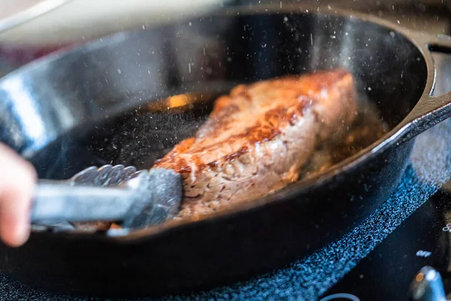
**Report the depth value at the metal tongs at (110, 196). No need to be exact. Answer in a sentence.**
The camera is 44cm from the metal tongs at (110, 196).

